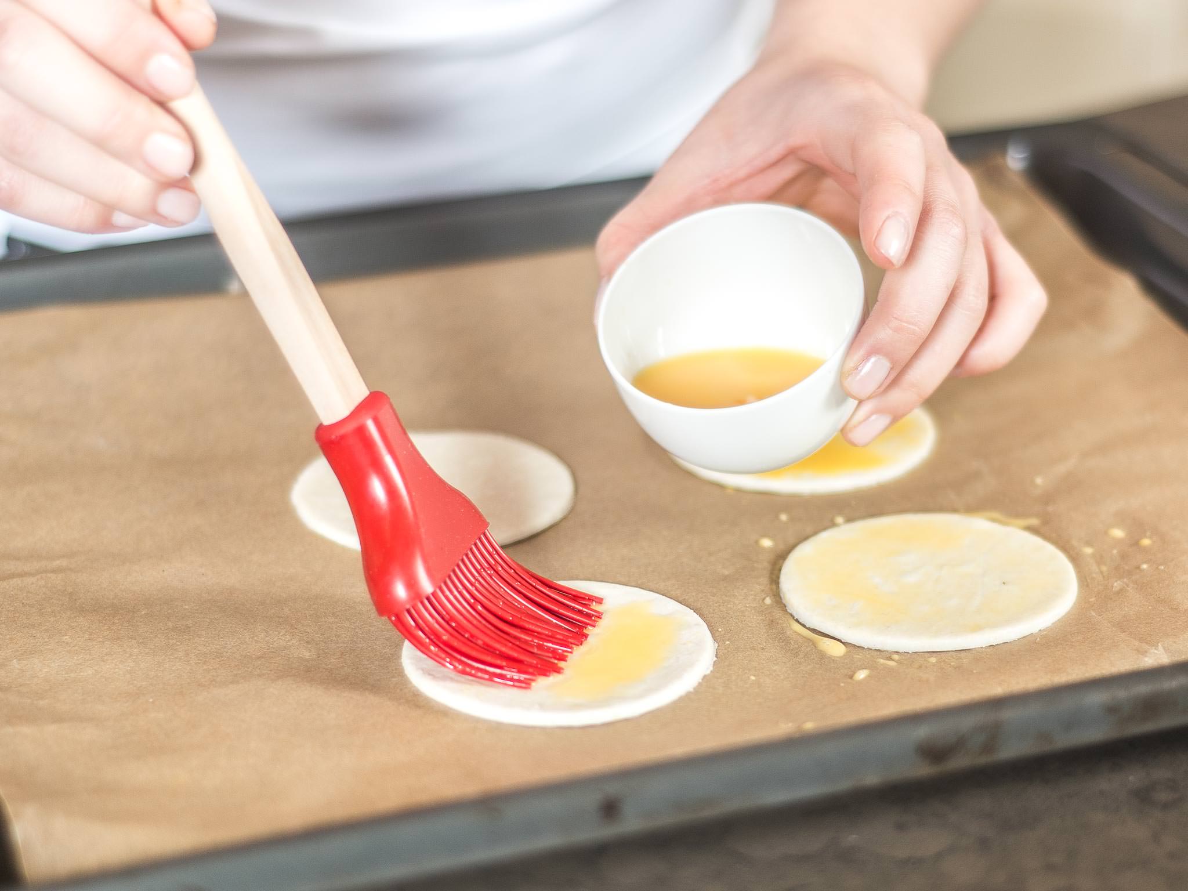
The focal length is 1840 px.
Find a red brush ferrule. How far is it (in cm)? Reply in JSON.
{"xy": [397, 506], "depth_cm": 47.2}
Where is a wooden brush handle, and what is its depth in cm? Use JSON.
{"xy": [268, 266], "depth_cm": 44.7}
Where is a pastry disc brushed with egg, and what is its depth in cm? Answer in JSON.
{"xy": [594, 673], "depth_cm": 47.7}
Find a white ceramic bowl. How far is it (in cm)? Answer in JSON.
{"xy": [728, 311], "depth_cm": 55.4}
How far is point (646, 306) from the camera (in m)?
0.544
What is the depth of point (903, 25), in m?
0.613
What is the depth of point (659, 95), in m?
0.708
